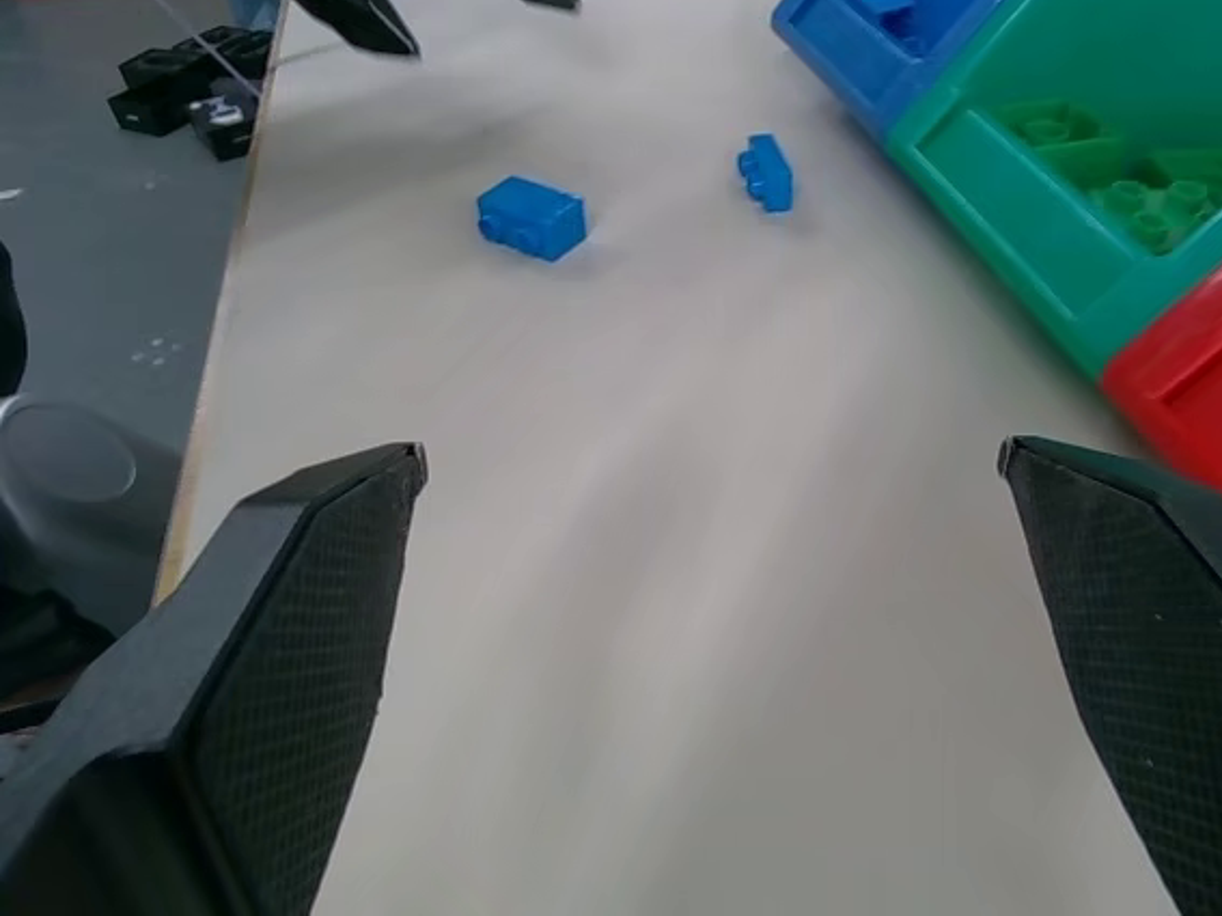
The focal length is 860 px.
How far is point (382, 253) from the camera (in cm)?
28.4
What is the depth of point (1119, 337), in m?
0.195
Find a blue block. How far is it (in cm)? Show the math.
Position in the image: (529, 216)
Endpoints: (479, 199), (582, 236)
Apparent size = sqrt((582 - 479)**2 + (236 - 199)**2) = 109 px
Real size ~ 3.6 cm
Distance from the camera = focal length * real size / apparent size = 860 * 3.6 / 109 = 28.4 cm
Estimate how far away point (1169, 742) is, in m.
0.071
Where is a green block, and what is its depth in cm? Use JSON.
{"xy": [1070, 156], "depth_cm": 24.7}
